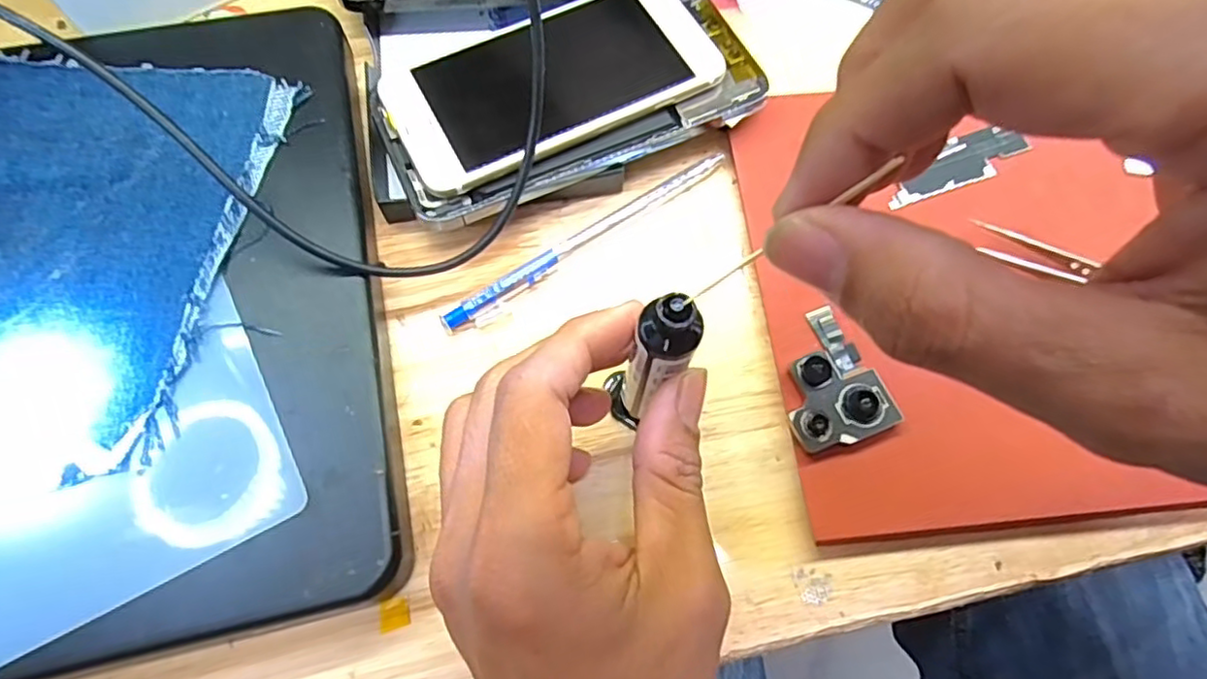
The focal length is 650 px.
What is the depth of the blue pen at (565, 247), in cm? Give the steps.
Opposite edges: (444, 327), (723, 154)
Real span across the line of sight ≈ 13.6 cm
Span in the image = sqrt((723 - 444)^2 + (327 - 154)^2) = 328 px
Distance from the camera = focal length * real span / span in the image = 650 * 13.6 / 328 = 27.0 cm
